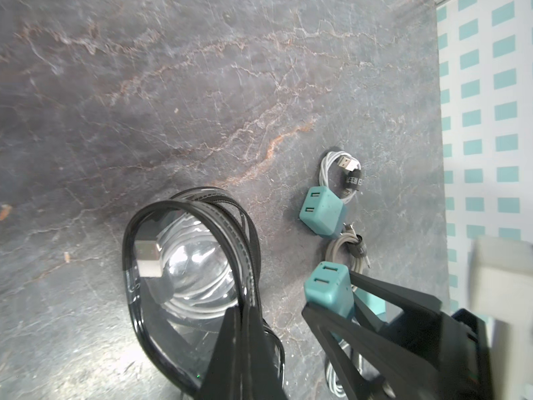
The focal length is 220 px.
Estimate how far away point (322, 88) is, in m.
0.279
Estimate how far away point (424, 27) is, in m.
0.459
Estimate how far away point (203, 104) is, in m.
0.191
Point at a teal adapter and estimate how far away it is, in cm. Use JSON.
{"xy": [323, 211], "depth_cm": 23.8}
